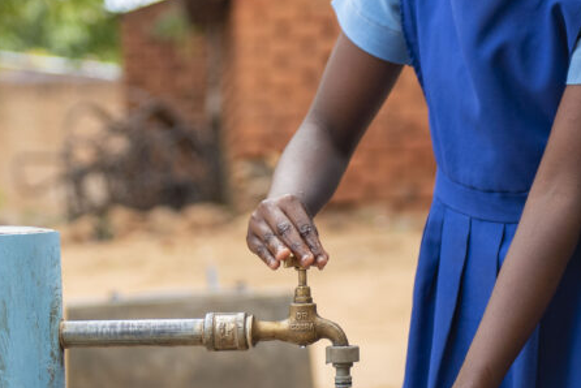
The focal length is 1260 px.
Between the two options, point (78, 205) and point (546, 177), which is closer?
point (546, 177)

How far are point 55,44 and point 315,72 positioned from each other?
52.7ft

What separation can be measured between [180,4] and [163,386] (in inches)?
411

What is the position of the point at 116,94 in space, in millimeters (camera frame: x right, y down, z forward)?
(-2641, -1508, 19017)

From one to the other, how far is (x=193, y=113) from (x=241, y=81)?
4531 millimetres

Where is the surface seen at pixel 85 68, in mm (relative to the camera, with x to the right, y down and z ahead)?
(-3642, -2224, 22165)

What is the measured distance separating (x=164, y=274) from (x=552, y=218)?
7892 mm

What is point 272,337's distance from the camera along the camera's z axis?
4.94ft

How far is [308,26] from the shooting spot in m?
10.8

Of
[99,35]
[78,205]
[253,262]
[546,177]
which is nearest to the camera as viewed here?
[546,177]

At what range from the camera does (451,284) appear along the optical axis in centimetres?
153

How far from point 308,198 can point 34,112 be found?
17.6 metres

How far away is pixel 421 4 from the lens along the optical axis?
154 centimetres

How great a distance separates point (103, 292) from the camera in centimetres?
830

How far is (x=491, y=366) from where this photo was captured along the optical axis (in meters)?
1.34

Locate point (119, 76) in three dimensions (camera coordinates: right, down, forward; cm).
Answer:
(-284, -195, 2073)

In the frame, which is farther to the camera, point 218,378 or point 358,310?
point 358,310

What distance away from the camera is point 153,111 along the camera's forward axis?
1331 cm

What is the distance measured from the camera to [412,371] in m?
1.62

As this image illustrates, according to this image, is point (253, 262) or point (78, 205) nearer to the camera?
point (253, 262)

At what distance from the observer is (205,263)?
9.41 meters

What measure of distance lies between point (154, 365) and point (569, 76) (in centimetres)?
334

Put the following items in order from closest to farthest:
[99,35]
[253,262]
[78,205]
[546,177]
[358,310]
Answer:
[546,177]
[358,310]
[253,262]
[78,205]
[99,35]
